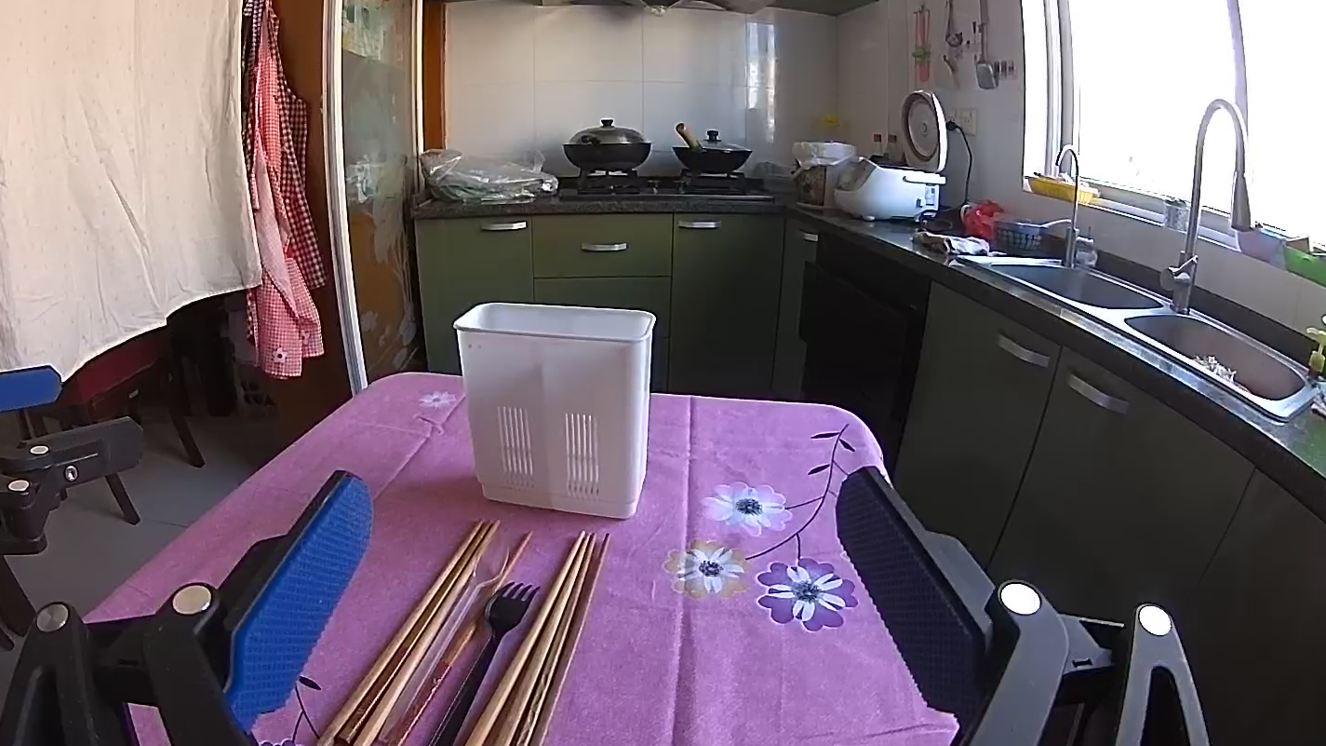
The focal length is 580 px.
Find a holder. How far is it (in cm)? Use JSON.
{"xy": [555, 411], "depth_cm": 41.3}
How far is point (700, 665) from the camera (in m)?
0.293
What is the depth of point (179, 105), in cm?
97.7
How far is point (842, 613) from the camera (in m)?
0.321
